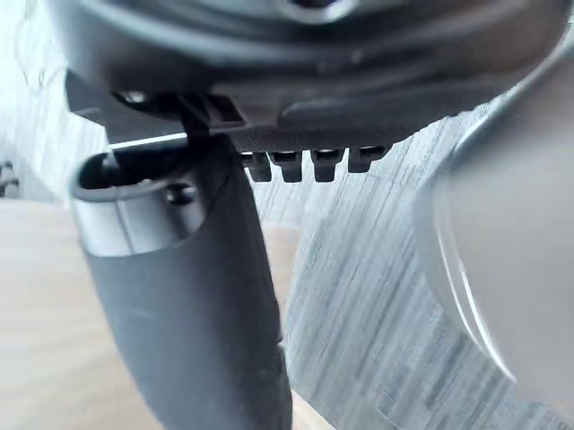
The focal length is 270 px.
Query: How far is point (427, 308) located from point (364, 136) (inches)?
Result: 23.0
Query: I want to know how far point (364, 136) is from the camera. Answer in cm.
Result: 7.7
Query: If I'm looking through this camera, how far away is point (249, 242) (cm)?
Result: 6.3
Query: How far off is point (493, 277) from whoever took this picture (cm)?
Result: 15.4
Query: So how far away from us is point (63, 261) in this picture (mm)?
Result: 296
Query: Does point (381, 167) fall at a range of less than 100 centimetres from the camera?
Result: yes
